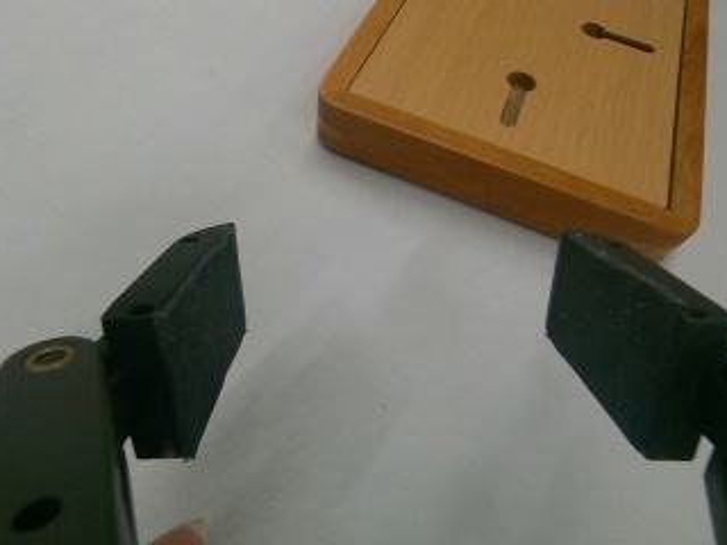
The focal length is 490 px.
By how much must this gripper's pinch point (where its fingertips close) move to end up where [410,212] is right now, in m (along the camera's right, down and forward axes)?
(0.010, -0.015, 0.054)

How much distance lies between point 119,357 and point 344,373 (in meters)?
0.07

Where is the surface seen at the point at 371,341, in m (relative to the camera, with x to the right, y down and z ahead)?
(0.002, 0.019, 0.136)

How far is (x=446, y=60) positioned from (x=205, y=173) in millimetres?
89

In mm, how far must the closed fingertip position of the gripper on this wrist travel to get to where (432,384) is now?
44

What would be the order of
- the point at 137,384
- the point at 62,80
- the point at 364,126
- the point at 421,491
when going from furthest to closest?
the point at 62,80
the point at 364,126
the point at 421,491
the point at 137,384

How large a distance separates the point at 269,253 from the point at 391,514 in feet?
0.26

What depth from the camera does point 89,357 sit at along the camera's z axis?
0.226ft

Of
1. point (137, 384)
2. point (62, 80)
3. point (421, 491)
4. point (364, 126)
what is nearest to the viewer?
point (137, 384)

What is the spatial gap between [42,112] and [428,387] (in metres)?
0.16

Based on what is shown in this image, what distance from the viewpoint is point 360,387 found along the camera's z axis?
129 mm

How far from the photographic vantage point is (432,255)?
15.4cm

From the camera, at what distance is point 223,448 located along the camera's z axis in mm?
118

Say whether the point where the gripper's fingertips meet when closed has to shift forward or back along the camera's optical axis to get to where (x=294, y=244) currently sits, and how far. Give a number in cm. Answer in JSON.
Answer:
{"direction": "forward", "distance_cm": 4.2}

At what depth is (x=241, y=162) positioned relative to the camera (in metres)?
0.17

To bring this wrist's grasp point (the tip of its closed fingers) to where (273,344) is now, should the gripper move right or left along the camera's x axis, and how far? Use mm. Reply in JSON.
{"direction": "left", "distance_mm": 29}

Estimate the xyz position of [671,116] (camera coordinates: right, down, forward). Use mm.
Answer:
(103, -52, 164)

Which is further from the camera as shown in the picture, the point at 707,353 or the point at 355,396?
the point at 355,396

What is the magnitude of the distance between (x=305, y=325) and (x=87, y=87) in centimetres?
12.1

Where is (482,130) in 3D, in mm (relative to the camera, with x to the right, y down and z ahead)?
(37, -44, 151)

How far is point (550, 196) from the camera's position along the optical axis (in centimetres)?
14.6

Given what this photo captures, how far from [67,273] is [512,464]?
0.13m

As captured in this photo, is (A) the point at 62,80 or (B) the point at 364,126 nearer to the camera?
(B) the point at 364,126

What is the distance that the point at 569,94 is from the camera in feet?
0.54

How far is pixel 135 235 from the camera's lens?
14.6 cm

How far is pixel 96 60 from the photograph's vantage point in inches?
7.16
